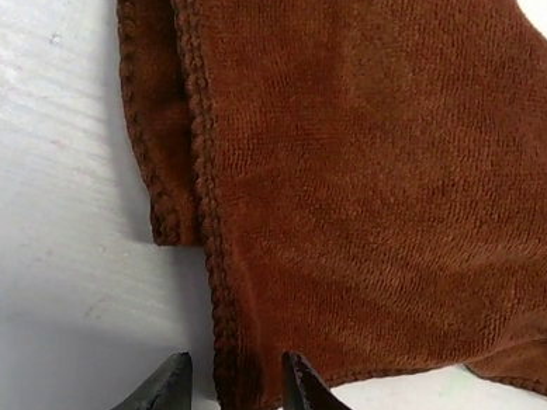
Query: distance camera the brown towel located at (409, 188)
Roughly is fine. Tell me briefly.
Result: I'd say 6 in.
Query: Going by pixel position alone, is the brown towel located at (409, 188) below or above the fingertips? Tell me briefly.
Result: In the image, the brown towel located at (409, 188) is above the fingertips.
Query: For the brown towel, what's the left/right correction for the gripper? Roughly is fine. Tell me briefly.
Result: Approximately 2 in to the right.
